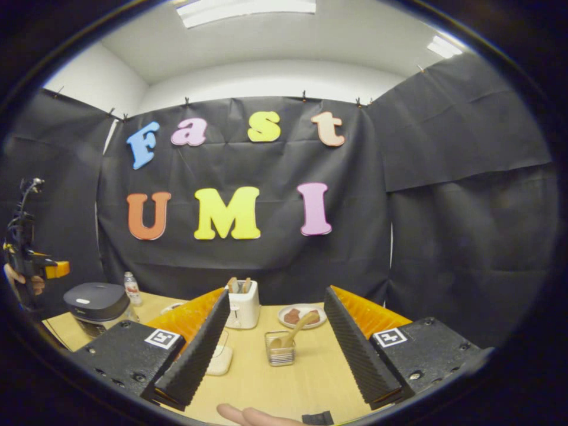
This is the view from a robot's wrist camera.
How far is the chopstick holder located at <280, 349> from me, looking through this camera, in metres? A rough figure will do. 0.37 metres
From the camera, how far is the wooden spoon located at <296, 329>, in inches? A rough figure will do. 16 inches
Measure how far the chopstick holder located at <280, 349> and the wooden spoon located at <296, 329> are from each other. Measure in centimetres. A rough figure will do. 8 centimetres
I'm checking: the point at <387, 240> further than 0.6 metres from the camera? yep
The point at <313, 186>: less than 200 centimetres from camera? yep
